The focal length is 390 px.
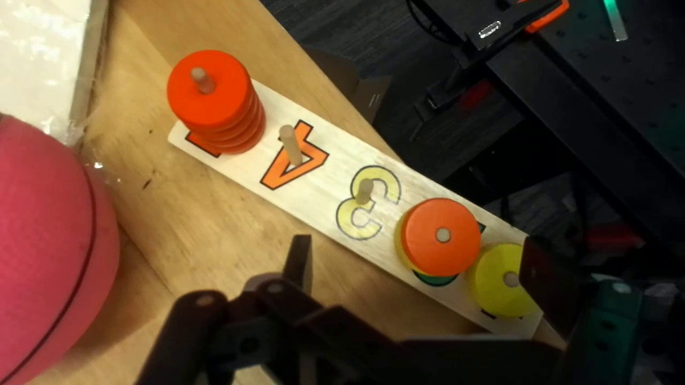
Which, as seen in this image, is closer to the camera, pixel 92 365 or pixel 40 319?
pixel 40 319

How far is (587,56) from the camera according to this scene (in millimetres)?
316

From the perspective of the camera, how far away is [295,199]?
0.206 metres

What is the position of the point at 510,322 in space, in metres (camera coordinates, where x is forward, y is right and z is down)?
(0.195, 0.083, 0.063)

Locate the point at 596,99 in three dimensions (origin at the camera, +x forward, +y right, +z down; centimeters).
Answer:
(31.9, 20.5, -7.8)

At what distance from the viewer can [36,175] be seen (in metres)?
0.136

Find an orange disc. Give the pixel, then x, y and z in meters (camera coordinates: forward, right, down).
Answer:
(441, 254), at (0.180, 0.045, 0.028)

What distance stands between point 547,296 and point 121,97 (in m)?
0.239

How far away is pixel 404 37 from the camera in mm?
1150

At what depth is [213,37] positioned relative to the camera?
23.5 cm

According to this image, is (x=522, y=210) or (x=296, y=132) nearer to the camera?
(x=296, y=132)

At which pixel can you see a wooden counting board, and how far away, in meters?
[318, 197], 0.206 meters

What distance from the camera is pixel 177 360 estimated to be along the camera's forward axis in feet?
0.280

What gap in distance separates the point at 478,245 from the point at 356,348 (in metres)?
0.115

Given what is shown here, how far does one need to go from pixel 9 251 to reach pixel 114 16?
0.565 feet

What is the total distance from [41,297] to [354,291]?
0.133 meters

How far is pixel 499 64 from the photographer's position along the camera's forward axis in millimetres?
327

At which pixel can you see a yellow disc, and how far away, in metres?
(497, 278), 0.189 metres

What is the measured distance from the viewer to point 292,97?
0.228 m

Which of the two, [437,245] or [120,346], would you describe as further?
[120,346]
